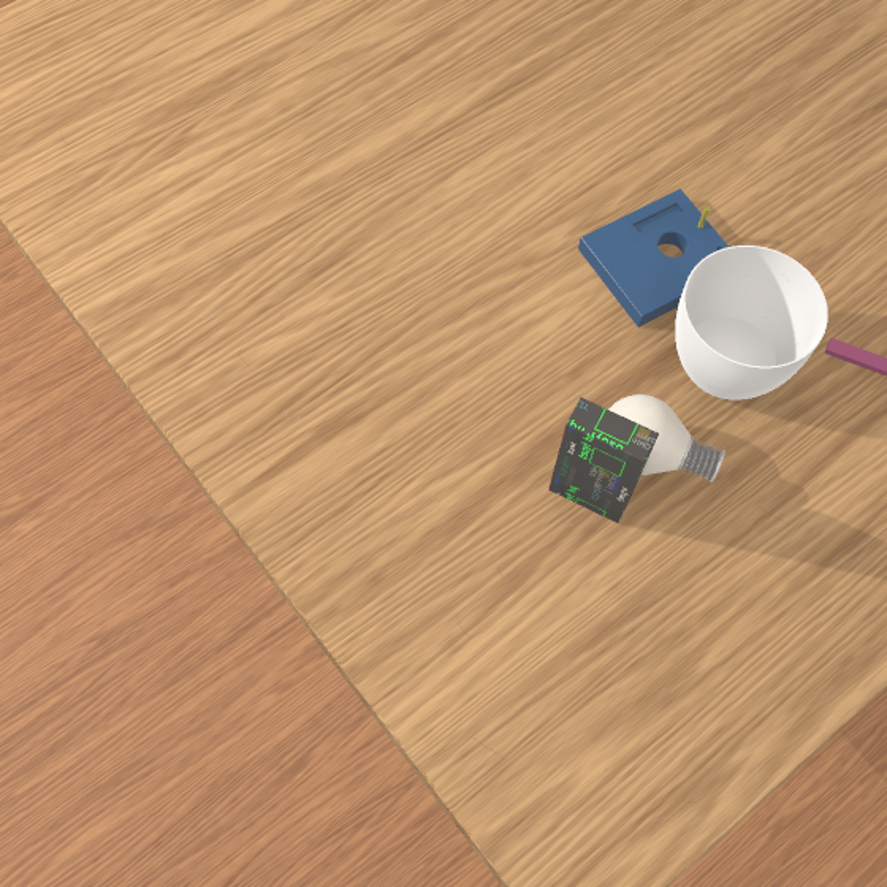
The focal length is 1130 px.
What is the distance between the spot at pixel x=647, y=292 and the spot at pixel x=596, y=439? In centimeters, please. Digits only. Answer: 20.4
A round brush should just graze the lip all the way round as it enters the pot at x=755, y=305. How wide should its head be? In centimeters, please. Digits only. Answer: 10.0
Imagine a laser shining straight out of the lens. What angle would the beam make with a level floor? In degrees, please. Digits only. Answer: 64
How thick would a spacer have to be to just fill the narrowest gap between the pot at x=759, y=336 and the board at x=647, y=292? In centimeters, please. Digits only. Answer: 1.4
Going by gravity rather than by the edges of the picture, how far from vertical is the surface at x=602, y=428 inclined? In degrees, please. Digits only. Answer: 90
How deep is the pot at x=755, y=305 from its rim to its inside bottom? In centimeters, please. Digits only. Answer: 7.4
